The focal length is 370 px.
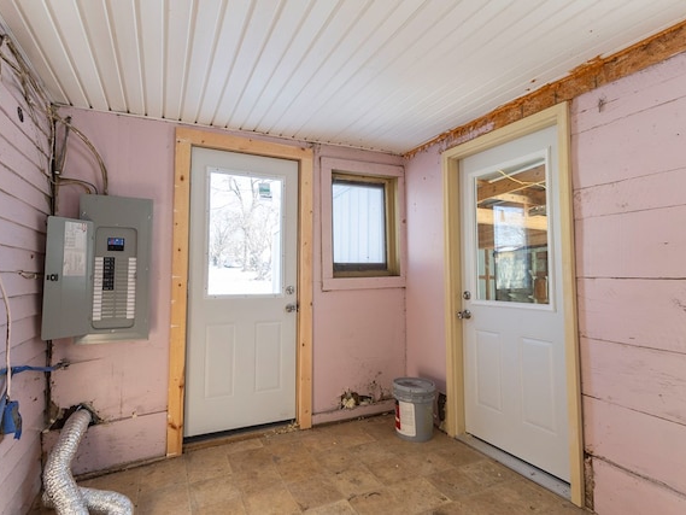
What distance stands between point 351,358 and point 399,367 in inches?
19.0

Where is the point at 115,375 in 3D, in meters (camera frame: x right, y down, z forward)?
(-1.47, 0.76, 2.32)

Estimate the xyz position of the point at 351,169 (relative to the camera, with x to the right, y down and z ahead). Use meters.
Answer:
(0.07, -0.75, 3.15)

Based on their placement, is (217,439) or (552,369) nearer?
(552,369)

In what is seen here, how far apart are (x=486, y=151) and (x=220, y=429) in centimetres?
278

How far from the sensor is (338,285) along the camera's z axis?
305cm

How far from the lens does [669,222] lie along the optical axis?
1.66 m

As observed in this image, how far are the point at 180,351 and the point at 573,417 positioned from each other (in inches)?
94.0

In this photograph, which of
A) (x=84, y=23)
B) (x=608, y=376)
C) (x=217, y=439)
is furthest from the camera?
(x=217, y=439)

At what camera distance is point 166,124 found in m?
2.51

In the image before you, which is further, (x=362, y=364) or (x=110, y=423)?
(x=362, y=364)

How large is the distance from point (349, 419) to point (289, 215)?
1745mm

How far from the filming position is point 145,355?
7.87 feet

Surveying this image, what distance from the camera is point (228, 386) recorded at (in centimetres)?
267

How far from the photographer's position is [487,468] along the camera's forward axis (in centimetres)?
234

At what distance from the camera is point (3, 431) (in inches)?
59.3

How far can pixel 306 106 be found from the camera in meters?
2.36

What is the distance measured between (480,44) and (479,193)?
121cm

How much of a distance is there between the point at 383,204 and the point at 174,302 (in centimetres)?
195

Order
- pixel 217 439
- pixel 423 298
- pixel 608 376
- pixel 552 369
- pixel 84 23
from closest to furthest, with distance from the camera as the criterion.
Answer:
pixel 84 23 → pixel 608 376 → pixel 552 369 → pixel 217 439 → pixel 423 298

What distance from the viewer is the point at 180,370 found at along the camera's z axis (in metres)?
2.47

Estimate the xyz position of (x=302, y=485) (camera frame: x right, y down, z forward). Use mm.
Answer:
(-241, 1323, 2130)

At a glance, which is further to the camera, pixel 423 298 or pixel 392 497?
pixel 423 298
